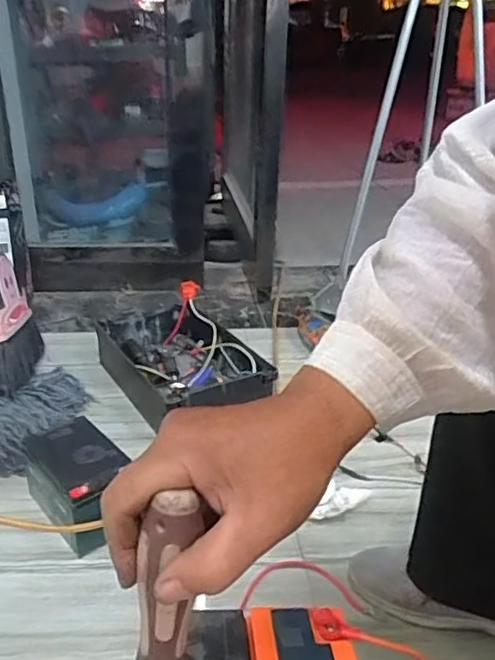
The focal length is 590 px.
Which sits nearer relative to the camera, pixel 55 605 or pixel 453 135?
pixel 453 135

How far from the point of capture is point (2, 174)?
4.459 feet

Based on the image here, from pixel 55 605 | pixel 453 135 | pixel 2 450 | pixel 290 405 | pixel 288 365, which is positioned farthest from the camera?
pixel 288 365

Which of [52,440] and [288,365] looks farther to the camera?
[288,365]

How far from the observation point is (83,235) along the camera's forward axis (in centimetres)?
206.1

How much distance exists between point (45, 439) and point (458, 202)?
625mm

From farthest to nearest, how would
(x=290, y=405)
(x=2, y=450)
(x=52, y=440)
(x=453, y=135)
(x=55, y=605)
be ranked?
(x=2, y=450)
(x=52, y=440)
(x=55, y=605)
(x=453, y=135)
(x=290, y=405)

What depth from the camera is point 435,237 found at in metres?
0.348

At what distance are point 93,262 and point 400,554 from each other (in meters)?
1.147

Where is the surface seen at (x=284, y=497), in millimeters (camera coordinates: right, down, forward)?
(16, 79, 274)

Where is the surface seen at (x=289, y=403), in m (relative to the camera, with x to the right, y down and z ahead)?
(0.021, 0.039, 0.312)

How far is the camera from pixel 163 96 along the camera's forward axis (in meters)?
2.662

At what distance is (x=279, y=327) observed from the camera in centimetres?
134.3

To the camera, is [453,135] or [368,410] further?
[453,135]

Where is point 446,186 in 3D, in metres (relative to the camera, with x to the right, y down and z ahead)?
(0.108, -0.078, 0.346)

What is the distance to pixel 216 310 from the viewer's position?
56.01 inches

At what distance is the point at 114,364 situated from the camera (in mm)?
1117

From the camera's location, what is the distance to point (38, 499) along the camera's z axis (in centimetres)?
79.1

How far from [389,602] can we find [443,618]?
5.8cm

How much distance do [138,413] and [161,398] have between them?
48 mm

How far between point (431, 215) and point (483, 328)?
0.230 ft

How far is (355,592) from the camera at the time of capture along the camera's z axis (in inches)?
27.86

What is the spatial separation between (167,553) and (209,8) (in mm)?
1966
